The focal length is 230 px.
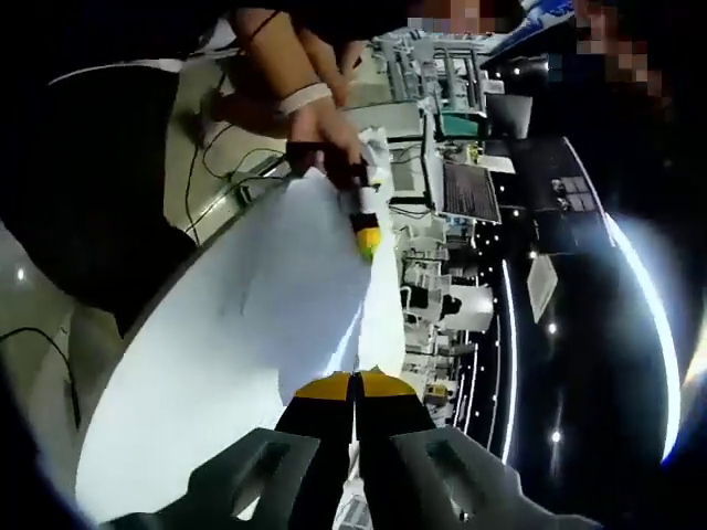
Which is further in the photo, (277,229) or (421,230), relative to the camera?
(421,230)

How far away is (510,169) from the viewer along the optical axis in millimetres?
2694

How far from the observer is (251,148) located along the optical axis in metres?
1.008

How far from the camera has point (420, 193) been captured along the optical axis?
6.441 feet

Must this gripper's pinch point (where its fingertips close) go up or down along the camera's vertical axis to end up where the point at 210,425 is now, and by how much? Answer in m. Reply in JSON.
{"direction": "down", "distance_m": 0.105}

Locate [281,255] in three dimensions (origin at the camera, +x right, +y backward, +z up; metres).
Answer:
(-0.085, -0.261, 0.014)

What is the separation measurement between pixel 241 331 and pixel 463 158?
355.0 centimetres

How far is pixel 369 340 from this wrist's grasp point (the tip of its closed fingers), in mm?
509

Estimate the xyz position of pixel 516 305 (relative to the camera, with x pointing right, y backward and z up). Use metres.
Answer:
(3.422, -4.005, -0.789)

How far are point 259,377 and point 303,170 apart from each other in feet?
0.836

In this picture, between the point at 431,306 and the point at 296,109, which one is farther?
the point at 431,306

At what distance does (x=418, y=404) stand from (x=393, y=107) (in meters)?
2.028

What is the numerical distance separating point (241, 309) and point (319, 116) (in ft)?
0.764

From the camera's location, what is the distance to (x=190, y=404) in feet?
0.479

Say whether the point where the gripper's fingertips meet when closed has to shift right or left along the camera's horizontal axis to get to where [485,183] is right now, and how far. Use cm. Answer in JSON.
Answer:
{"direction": "right", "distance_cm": 53.0}

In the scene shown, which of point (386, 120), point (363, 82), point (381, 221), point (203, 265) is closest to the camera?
point (203, 265)

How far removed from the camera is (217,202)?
0.884 metres

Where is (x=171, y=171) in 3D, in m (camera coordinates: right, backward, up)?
(-0.718, -0.646, 0.379)

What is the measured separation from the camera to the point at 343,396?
3.20 inches

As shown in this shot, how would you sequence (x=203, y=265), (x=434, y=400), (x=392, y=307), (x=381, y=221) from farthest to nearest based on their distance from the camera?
(x=434, y=400) > (x=392, y=307) > (x=381, y=221) > (x=203, y=265)

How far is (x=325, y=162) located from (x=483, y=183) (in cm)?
80.6

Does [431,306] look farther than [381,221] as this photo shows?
Yes

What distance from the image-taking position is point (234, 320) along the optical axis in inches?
8.17

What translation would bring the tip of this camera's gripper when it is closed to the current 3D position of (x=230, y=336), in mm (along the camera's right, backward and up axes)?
(-135, -74, -13)

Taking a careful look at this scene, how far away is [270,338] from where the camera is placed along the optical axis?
0.252 metres

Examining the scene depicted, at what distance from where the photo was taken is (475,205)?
0.751 meters

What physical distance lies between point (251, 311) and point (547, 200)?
94.6 centimetres
